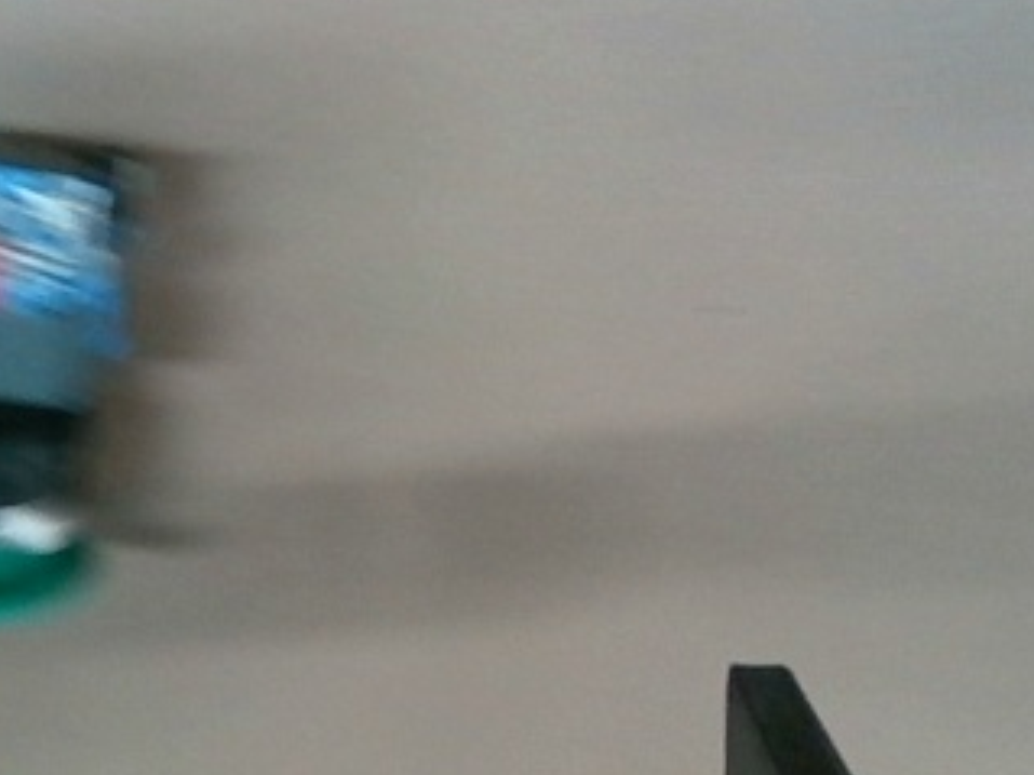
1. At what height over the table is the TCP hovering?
To bring its tips level with the table, the hand must descend 0.070 meters.
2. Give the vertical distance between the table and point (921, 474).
Point (921, 474) is 0.000 meters above the table.
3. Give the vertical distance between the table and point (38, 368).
Relative to the table, the height of point (38, 368) is 0.026 meters.
